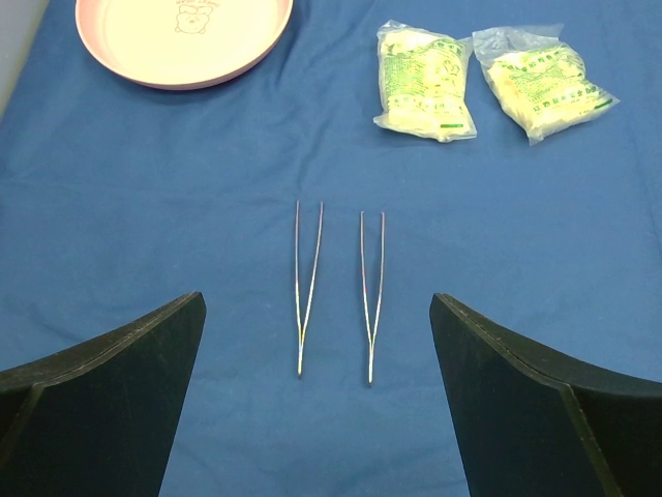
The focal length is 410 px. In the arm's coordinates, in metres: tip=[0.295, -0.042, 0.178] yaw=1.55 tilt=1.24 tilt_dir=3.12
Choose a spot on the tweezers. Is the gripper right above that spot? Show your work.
Tweezers: at (297, 297)
Going straight down, the gripper lands at: (324, 354)
Error right in the picture ≈ -0.020 m
Error up in the picture ≈ 0.042 m
Picture right, in the arm's axes = (cos(yaw), sin(yaw)) = (cos(1.55), sin(1.55)) = (0.021, 1.000)
Picture up, in the arm's axes = (-sin(yaw), cos(yaw)) = (-1.000, 0.021)
Move = error right · picture right + error up · picture up = -0.020 · (0.021, 1.000) + 0.042 · (-1.000, 0.021) = (-0.042, -0.019) m
Target = tip + move = (0.295, -0.042) + (-0.042, -0.019) = (0.253, -0.061) m
Length of the move = √((-0.042)² + (-0.019)²) = 0.046 m
Lined up (within 0.02 m)? 0.046 ≥ 0.02, so no
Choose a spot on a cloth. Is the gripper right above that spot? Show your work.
Cloth: at (143, 196)
Going straight down, the gripper lands at: (324, 354)
Error right in the picture ≈ -0.152 m
Error up in the picture ≈ 0.128 m
Picture right, in the arm's axes = (cos(yaw), sin(yaw)) = (cos(1.55), sin(1.55)) = (0.021, 1.000)
Picture up, in the arm's axes = (-sin(yaw), cos(yaw)) = (-1.000, 0.021)
Move = error right · picture right + error up · picture up = -0.152 · (0.021, 1.000) + 0.128 · (-1.000, 0.021) = (-0.131, -0.149) m
Target = tip + move = (0.295, -0.042) + (-0.131, -0.149) = (0.164, -0.191) m
Length of the move = √((-0.131)² + (-0.149)²) = 0.198 m
Lined up (within 0.02 m)? 0.198 ≥ 0.02, so no
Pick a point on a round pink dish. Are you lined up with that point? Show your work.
Round pink dish: at (161, 44)
Going straight down, the gripper lands at: (324, 354)
Error right in the picture ≈ -0.161 m
Error up in the picture ≈ 0.294 m
Picture right, in the arm's axes = (cos(yaw), sin(yaw)) = (cos(1.55), sin(1.55)) = (0.021, 1.000)
Picture up, in the arm's axes = (-sin(yaw), cos(yaw)) = (-1.000, 0.021)
Move = error right · picture right + error up · picture up = -0.161 · (0.021, 1.000) + 0.294 · (-1.000, 0.021) = (-0.297, -0.155) m
Target = tip + move = (0.295, -0.042) + (-0.297, -0.155) = (-0.002, -0.197) m
Length of the move = √((-0.297)² + (-0.155)²) = 0.335 m
Lined up (within 0.02 m)? 0.335 ≥ 0.02, so no
